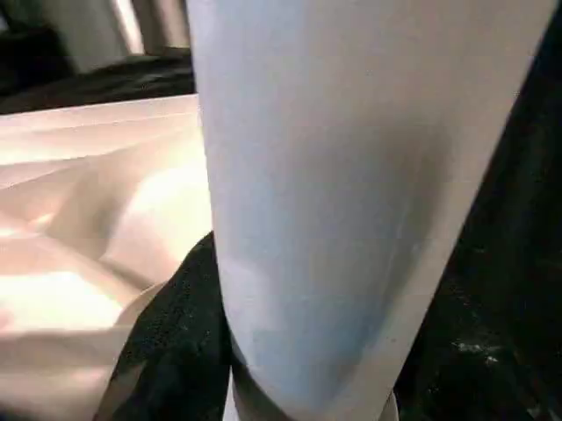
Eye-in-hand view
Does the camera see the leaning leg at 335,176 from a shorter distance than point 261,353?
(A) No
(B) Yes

(B) Yes

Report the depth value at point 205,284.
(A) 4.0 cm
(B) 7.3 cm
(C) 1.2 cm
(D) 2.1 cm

(B) 7.3 cm

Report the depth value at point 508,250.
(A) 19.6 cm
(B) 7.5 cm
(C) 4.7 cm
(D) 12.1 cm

(A) 19.6 cm

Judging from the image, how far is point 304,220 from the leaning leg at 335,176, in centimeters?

0.8 cm

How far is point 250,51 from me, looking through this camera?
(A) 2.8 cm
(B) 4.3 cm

(B) 4.3 cm

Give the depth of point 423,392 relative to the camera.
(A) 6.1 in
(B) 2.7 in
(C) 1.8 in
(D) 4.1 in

(B) 2.7 in

